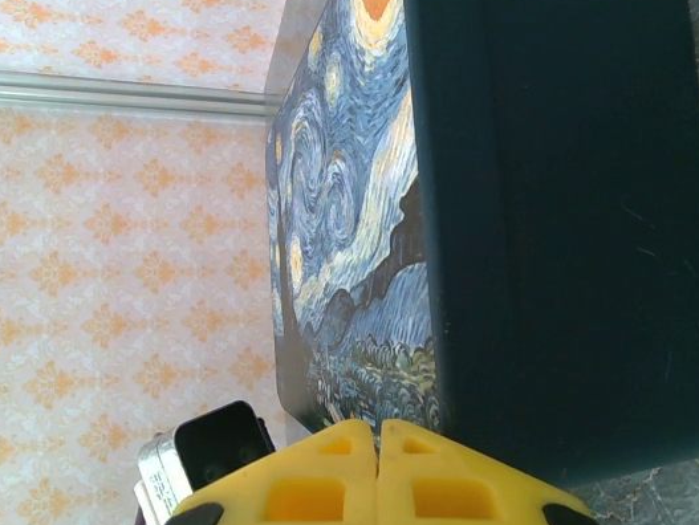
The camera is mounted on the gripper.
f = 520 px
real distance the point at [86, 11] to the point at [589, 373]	70.7 centimeters
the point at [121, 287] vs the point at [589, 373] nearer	the point at [589, 373]
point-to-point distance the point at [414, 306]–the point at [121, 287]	71.0 centimeters
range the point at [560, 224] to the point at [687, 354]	3.9 centimeters
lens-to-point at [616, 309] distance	9.7 centimeters
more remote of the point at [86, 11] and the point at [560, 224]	the point at [86, 11]
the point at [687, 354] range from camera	10.1 centimeters
